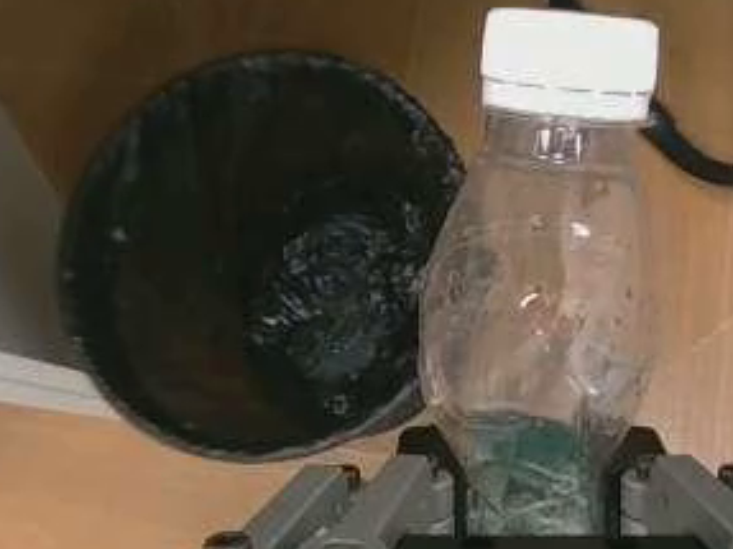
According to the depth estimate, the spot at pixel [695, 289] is 31.0 inches from the camera.
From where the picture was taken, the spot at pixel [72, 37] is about 37.1 inches away.
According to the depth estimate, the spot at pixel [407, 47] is 34.9 inches from the camera.
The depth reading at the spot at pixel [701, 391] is 30.7 inches.
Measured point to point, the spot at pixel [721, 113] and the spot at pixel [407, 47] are 11.1 inches apart.
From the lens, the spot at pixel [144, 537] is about 32.9 inches away.
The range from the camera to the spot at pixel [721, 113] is 32.3 inches.
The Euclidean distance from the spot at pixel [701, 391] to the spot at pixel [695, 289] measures 3.2 inches.
